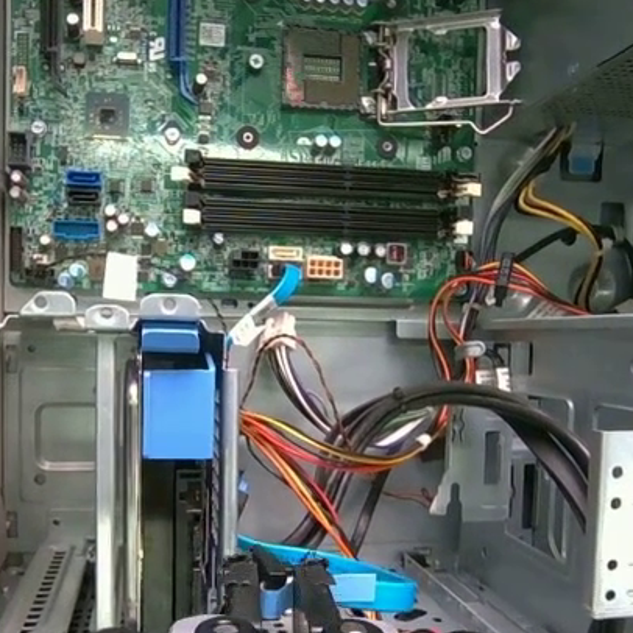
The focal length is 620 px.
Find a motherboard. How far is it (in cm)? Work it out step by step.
Pixel: (195, 133)
Edges: (7, 138), (473, 143)
Size in the image = √((473 - 7)² + (143 - 138)²) = 466 px
Real size ≈ 24.5 cm
Distance = focal length · real size / size in the image = 620 · 24.5 / 466 = 32.6 cm
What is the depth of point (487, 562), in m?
0.322
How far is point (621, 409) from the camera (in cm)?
23.0
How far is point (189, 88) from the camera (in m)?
0.317
